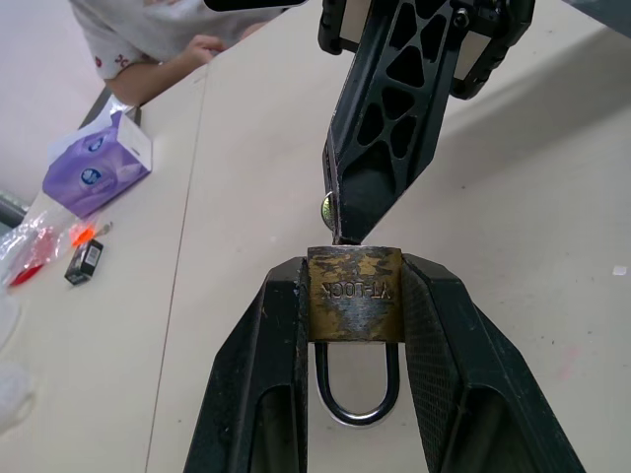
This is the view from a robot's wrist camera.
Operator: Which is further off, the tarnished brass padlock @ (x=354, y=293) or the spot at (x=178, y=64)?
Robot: the spot at (x=178, y=64)
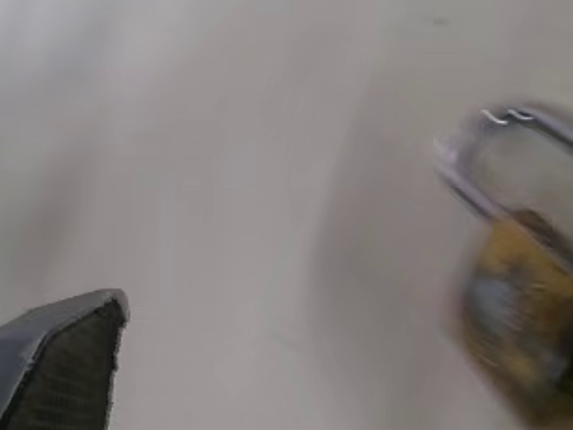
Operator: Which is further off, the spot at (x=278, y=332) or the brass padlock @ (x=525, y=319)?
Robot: the spot at (x=278, y=332)
